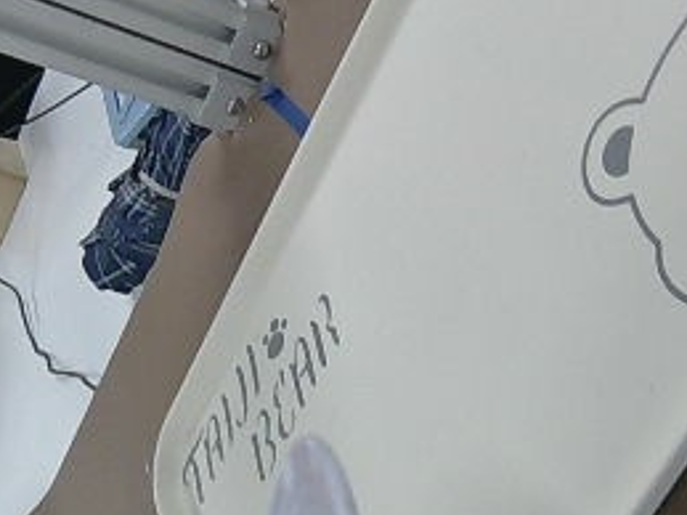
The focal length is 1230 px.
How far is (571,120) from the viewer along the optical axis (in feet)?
1.389

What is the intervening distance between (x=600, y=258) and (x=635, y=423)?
57 millimetres

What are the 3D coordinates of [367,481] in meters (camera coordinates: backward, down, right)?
(-0.474, 0.087, 0.009)

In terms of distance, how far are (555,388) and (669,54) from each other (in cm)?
11.2

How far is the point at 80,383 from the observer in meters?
1.042

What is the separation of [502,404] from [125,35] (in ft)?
0.931

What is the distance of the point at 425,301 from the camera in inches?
18.46

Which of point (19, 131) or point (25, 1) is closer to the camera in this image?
point (25, 1)

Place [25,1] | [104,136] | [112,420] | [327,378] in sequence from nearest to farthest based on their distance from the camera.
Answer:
1. [327,378]
2. [25,1]
3. [112,420]
4. [104,136]

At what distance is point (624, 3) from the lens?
16.37 inches

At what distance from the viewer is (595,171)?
0.407 metres

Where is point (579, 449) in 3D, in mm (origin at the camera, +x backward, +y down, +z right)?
(-383, 60, 73)

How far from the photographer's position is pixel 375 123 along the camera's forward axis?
20.85 inches

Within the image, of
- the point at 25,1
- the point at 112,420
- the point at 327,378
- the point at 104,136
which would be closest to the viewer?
the point at 327,378

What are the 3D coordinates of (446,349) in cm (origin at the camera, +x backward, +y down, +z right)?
(-45.1, 3.4, 3.8)

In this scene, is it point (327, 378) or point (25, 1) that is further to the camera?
point (25, 1)

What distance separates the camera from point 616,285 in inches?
15.22

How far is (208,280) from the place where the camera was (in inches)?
24.83

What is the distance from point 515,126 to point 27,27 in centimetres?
24.8

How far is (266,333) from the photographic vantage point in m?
0.566

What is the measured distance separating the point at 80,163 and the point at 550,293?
0.842m
